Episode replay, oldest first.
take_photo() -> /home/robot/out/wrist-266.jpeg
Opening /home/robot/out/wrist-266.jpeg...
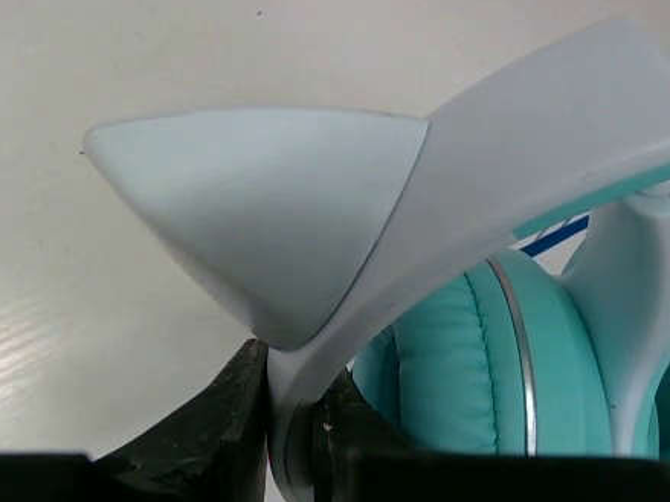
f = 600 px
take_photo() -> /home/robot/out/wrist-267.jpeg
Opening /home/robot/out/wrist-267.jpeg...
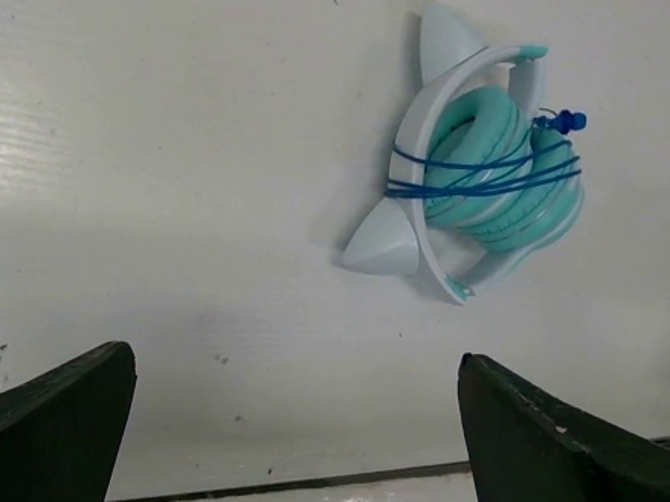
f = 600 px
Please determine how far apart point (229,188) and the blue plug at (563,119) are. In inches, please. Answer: 8.6 inches
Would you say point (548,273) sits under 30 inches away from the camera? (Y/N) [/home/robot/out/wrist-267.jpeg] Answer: Y
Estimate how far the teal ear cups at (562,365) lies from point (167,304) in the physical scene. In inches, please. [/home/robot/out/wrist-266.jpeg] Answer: 9.8 inches
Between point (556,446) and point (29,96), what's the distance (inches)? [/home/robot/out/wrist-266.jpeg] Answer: 12.0 inches
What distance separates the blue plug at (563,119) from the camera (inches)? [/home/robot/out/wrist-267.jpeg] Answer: 15.5 inches
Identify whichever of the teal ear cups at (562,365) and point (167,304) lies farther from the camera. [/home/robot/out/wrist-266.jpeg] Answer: point (167,304)
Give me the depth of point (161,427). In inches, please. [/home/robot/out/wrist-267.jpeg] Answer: 13.3 inches
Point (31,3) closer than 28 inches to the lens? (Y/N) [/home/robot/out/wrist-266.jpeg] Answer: Y
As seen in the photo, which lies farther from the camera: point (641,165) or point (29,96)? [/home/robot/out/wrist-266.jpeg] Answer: point (29,96)
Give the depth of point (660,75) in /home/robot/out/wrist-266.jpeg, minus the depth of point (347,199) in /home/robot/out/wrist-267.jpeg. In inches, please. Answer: -12.2 inches
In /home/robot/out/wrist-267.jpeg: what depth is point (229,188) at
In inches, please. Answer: 13.7 inches
